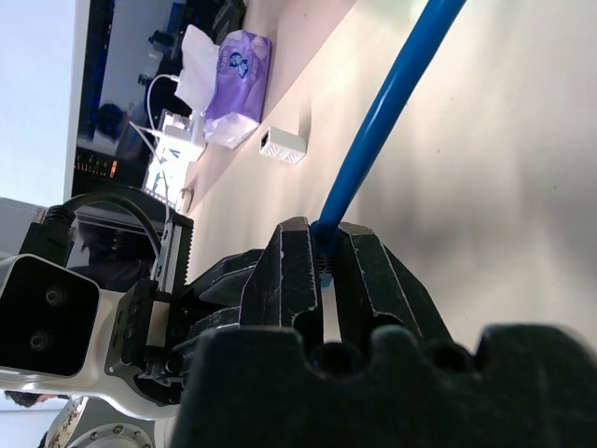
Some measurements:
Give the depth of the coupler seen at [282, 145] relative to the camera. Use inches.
11.8
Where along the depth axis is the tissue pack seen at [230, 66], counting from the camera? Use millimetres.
452
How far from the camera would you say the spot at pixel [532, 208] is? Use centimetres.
13.0
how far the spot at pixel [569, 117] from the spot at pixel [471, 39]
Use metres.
0.069
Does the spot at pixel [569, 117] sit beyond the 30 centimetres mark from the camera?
no
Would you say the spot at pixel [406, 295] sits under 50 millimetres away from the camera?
no
